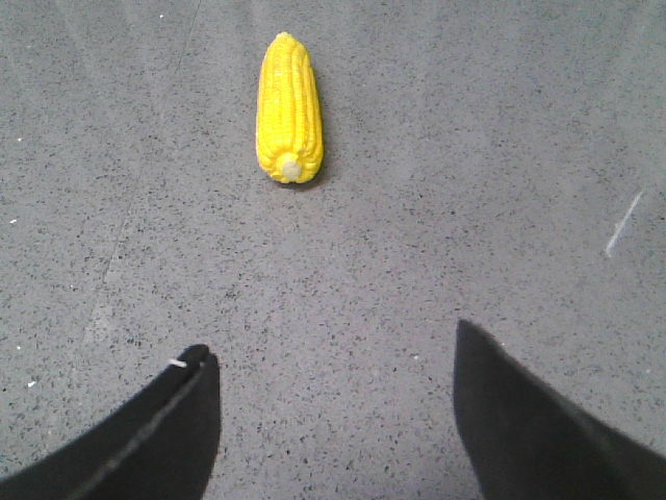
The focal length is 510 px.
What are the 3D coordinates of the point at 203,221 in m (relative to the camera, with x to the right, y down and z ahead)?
(-0.091, -0.012, 0.369)

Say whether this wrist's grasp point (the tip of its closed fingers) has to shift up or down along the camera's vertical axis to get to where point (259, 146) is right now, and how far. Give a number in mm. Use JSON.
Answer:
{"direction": "up", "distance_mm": 98}

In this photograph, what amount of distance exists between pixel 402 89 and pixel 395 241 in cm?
17.9

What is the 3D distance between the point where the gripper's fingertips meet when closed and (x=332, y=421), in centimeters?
17.7

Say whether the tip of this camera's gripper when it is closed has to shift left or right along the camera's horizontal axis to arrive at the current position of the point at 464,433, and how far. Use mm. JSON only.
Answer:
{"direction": "right", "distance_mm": 26}

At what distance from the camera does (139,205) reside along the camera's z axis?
1.241 feet

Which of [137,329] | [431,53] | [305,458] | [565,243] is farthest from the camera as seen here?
[431,53]

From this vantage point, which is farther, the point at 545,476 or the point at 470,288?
the point at 470,288

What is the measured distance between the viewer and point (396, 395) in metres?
0.290

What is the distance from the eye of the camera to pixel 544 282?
0.337 m

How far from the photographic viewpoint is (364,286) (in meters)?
0.335

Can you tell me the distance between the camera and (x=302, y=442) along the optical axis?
27.4 cm

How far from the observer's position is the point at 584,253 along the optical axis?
0.352m

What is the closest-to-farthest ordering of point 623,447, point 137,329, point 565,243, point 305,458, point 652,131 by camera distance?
point 623,447
point 305,458
point 137,329
point 565,243
point 652,131

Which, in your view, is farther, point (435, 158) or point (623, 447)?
point (435, 158)

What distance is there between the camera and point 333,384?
293 millimetres

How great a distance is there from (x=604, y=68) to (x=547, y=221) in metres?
0.219

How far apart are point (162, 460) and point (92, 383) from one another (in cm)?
24.2

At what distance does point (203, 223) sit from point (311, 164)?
89mm

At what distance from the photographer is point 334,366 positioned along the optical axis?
0.300 meters

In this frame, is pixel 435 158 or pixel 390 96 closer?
pixel 435 158

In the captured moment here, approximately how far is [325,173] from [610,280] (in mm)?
213

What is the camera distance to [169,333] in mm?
313

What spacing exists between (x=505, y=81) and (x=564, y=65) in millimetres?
67

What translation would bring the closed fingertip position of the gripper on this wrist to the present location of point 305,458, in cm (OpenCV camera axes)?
(-1.6, 8.3, 15.2)

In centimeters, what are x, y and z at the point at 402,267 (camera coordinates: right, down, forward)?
(4.9, 2.0, 34.5)

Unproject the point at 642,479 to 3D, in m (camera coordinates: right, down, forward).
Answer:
(0.038, 0.029, 0.062)
